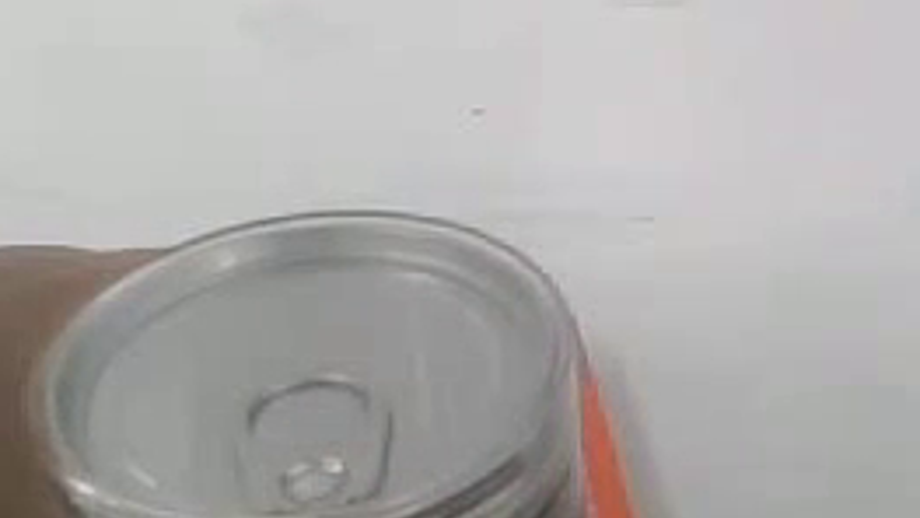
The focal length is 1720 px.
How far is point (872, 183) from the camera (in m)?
0.489
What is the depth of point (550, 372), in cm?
22.0
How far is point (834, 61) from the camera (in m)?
0.554
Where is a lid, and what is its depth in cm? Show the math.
Pixel: (358, 369)
Opposite edges: (51, 351), (570, 401)
Span in pixels = sqrt((570 - 51)^2 + (401 - 351)^2) = 521 px
Actual span: about 7.0 cm
Depth = focal length * actual span / span in pixels = 1720 * 7.0 / 521 = 23.1 cm
